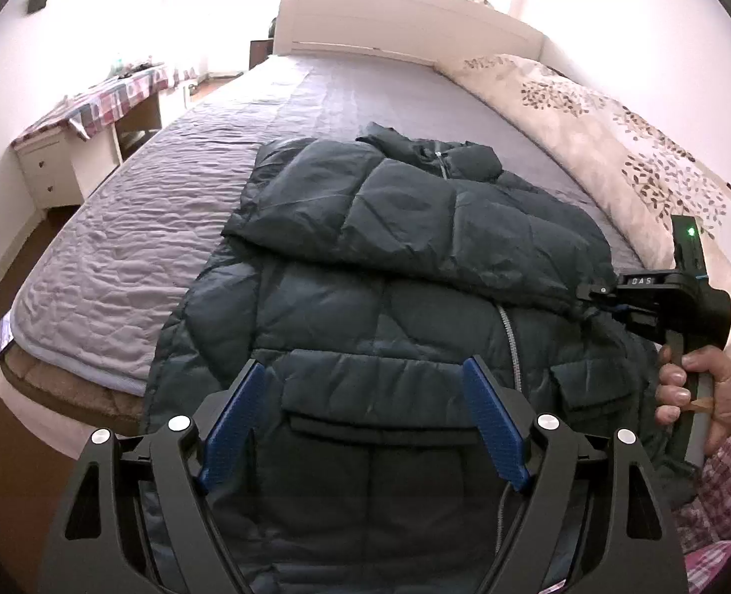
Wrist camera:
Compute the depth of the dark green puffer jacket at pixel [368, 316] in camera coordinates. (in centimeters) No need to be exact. 22 cm
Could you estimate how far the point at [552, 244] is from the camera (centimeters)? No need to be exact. 30 cm
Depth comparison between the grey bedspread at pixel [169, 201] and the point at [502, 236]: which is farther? the grey bedspread at pixel [169, 201]
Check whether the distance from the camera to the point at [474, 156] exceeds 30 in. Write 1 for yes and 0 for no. 0
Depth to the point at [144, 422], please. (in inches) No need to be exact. 5 in
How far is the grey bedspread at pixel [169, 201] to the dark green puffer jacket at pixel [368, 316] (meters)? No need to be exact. 0.32 m
